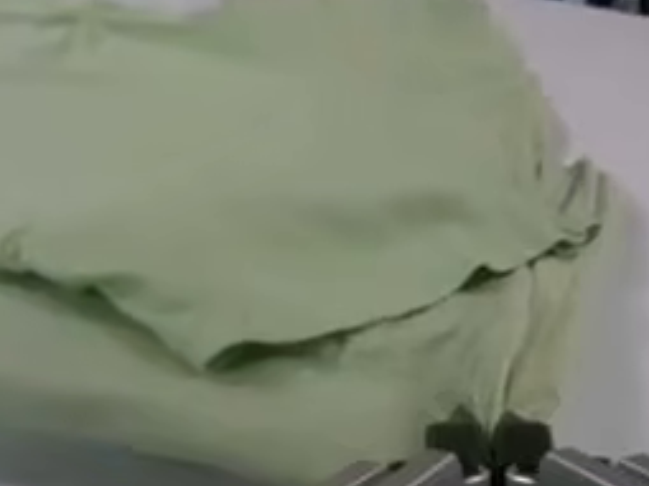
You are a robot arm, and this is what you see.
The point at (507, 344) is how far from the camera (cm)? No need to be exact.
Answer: 28 cm
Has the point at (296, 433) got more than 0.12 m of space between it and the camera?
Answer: yes
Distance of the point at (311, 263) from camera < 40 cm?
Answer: yes
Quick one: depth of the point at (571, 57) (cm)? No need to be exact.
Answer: 51 cm
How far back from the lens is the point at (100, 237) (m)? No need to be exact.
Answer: 0.33 m
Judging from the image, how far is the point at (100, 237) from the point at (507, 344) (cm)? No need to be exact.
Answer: 15 cm
